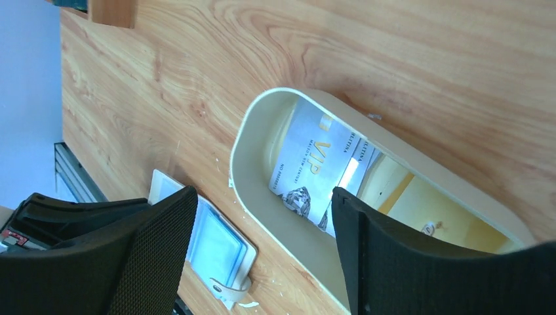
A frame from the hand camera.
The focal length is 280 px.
### which direction should the gripper slide sideways so it gets closer to the yellow-orange card near [452, 220]? Format: JSON
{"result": "right"}

### If the whitish card near [315, 163] were picked up and set down at the yellow-orange card near [452, 220], which way would it have moved across the image: left or right? Format: JSON
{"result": "right"}

### Considering only the image's vertical axis, to reach the yellow-orange card near [452, 220], which way does the whitish card near [315, 163] need to move? Format: JSON
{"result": "down"}

